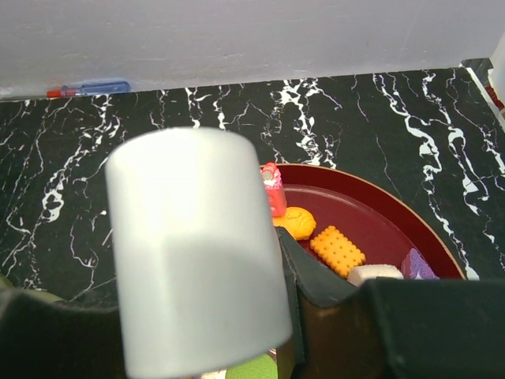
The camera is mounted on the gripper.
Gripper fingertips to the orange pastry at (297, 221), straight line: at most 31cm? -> Yep
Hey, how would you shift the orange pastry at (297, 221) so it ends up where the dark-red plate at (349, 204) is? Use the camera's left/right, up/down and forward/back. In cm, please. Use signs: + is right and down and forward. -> (+5.8, -1.5, +2.9)
